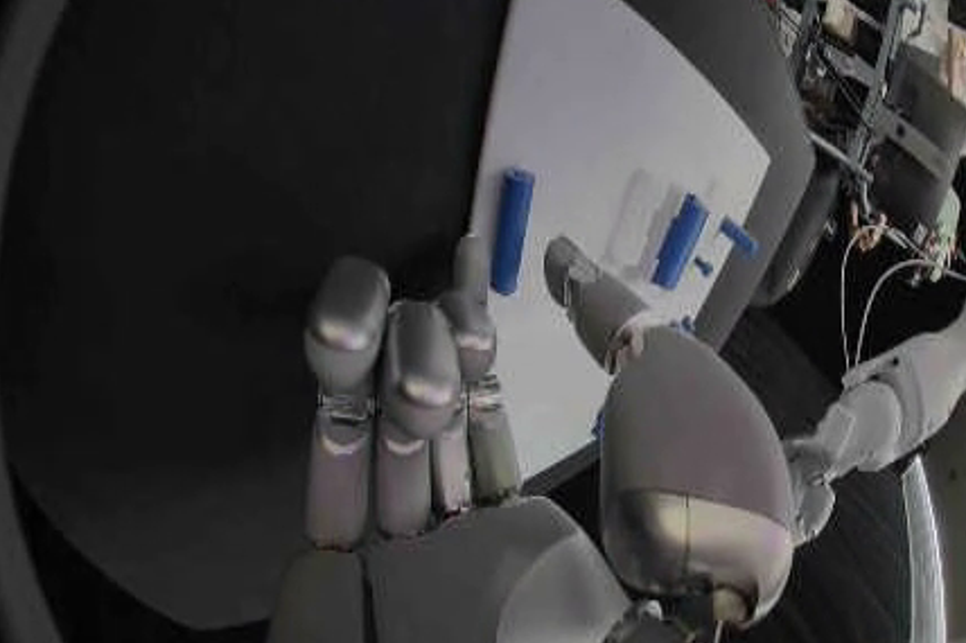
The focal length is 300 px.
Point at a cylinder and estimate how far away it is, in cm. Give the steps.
Position in the image: (678, 238)
Endpoints: (659, 284), (698, 200)
Span in pixels = sqrt((698 - 659)^2 + (284 - 200)^2) = 93 px
True span: about 6.0 cm
Depth = focal length * true span / span in pixels = 300 * 6.0 / 93 = 19.4 cm
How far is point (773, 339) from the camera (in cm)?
200.8
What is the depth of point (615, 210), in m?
0.187
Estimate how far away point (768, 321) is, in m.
2.161
